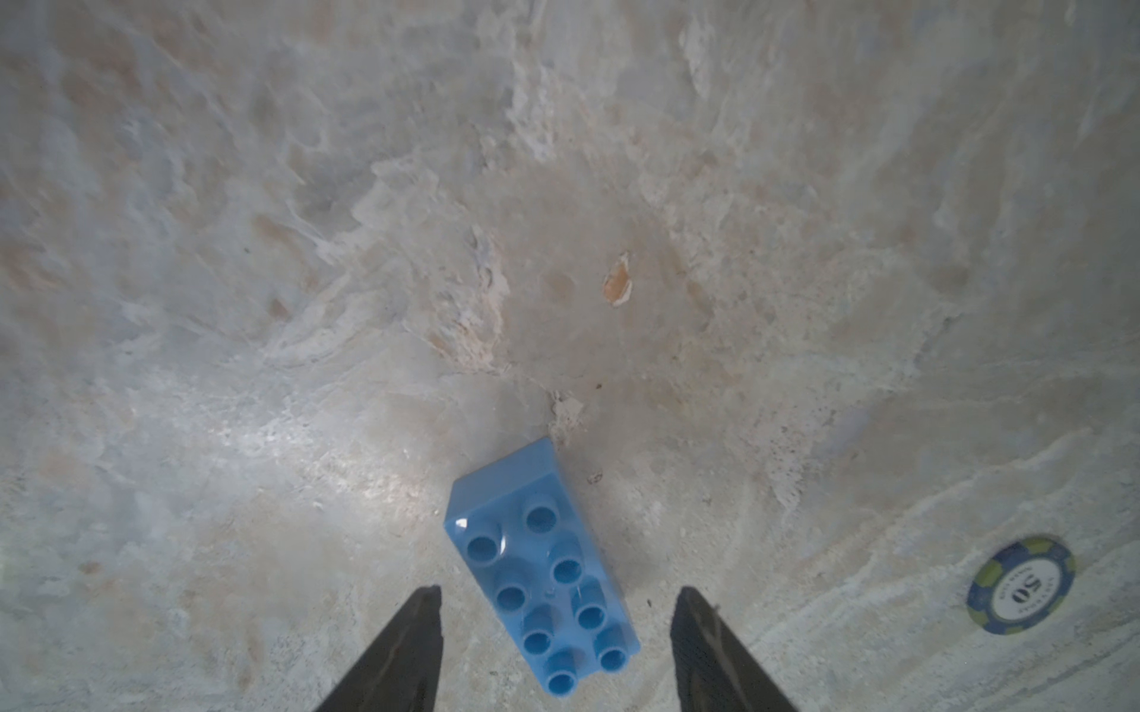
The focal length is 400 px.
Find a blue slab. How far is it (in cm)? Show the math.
Pixel: (512, 525)
Endpoints: (488, 465), (586, 675)
Apparent span = sqrt((586 - 488)^2 + (675 - 465)^2) = 232 px
True span: about 6.4 cm
Depth = focal length * true span / apparent span = 400 * 6.4 / 232 = 11.0 cm
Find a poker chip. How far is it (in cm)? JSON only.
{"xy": [1023, 582], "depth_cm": 15.1}
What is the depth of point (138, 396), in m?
0.103
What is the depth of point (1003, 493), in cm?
14.2
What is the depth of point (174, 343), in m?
0.101
